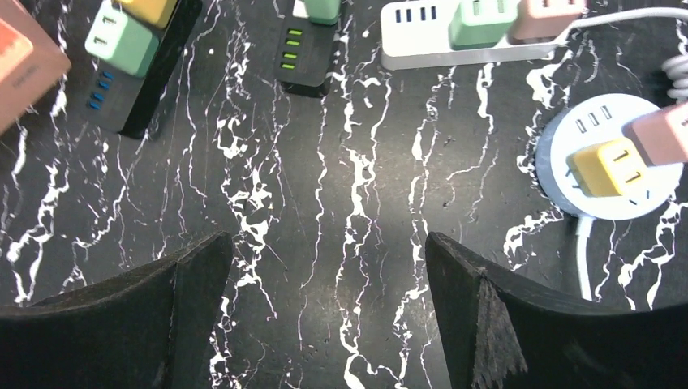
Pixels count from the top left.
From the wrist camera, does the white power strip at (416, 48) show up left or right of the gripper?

right

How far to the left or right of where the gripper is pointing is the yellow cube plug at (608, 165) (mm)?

right: 202

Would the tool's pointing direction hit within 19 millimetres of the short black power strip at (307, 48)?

No

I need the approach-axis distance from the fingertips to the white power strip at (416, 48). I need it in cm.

21.6

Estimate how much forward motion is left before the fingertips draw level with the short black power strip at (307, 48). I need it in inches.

8.8

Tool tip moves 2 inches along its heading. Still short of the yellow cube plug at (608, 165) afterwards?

Yes

